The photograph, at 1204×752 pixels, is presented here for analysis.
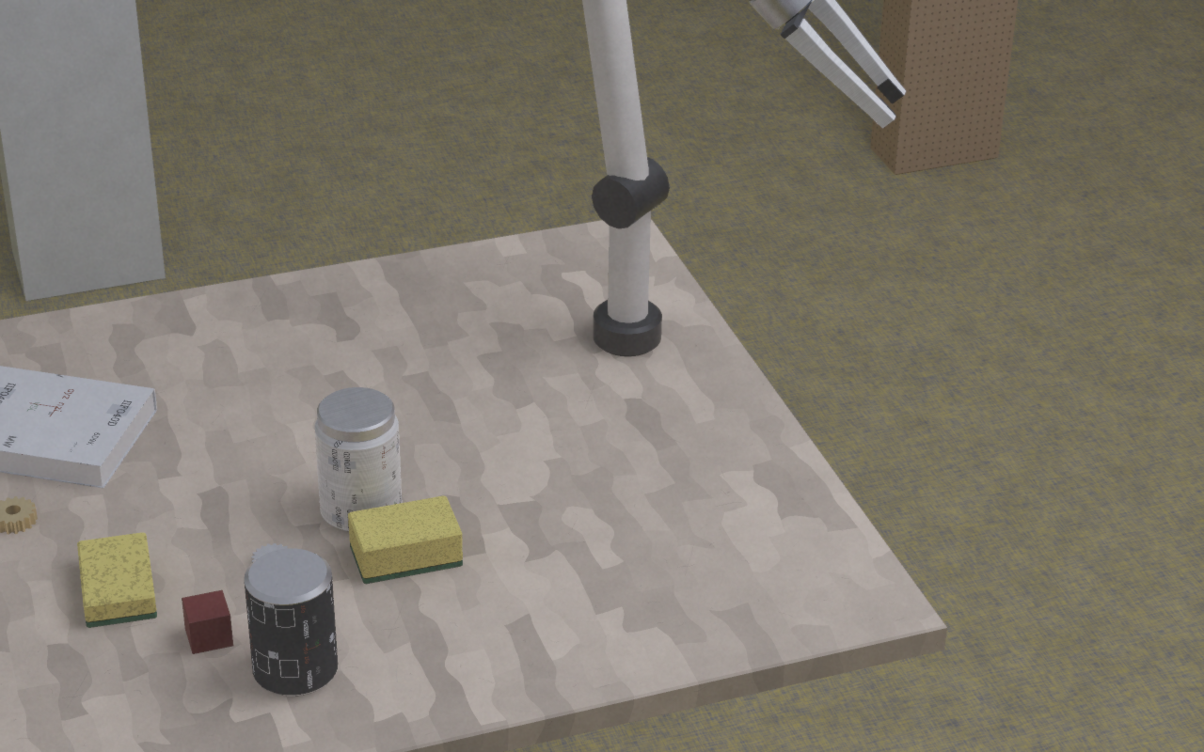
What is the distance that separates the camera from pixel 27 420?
227.7 cm

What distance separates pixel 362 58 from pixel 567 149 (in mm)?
555

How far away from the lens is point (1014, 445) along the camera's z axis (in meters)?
3.562

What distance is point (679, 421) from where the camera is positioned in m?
2.339

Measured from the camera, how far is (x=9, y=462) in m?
2.244

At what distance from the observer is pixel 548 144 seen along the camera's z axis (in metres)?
4.341

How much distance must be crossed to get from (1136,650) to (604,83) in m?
1.326

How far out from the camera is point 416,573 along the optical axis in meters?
2.128

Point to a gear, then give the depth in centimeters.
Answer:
(17, 515), 217.4 centimeters

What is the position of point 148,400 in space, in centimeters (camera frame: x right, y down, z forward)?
(-45.5, 2.5, 232.0)

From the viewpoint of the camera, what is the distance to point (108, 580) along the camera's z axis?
81.71 inches

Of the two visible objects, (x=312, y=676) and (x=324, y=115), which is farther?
(x=324, y=115)

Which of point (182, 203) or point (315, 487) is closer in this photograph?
point (315, 487)

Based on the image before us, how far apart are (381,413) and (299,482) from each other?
159mm

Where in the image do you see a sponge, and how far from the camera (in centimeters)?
(116, 580), 207.6 centimeters

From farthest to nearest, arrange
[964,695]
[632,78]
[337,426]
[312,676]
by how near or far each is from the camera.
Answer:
[964,695], [632,78], [337,426], [312,676]

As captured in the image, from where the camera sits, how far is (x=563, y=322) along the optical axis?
8.162 feet

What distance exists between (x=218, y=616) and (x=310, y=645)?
4.27 inches

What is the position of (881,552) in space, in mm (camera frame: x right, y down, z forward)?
(262, 165, 2168)
